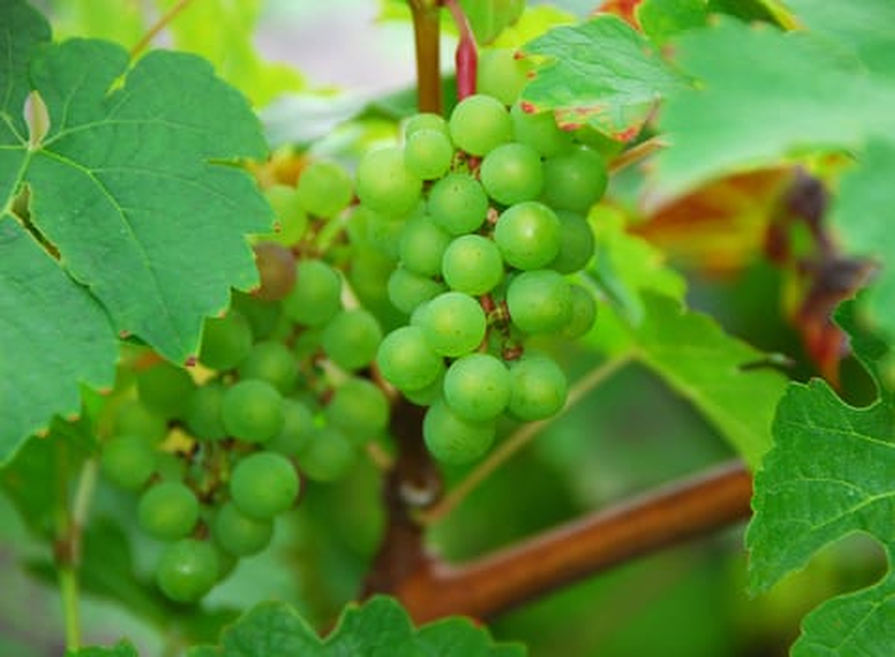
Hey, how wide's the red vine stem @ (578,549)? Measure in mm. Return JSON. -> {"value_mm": 13}
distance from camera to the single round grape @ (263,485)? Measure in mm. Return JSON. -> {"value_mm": 409}
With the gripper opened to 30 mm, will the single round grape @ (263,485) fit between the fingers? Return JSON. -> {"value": true}
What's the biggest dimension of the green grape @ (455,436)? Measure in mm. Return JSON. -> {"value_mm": 13}
